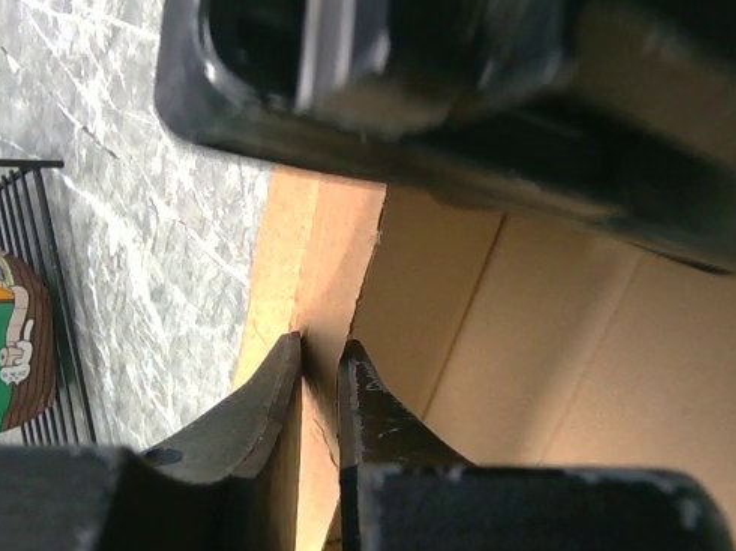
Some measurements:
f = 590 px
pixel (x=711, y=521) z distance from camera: 32 mm
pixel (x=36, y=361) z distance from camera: 369 mm
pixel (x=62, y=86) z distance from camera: 371 mm
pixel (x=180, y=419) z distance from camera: 336 mm
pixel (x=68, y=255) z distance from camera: 390 mm
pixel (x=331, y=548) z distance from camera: 149 mm
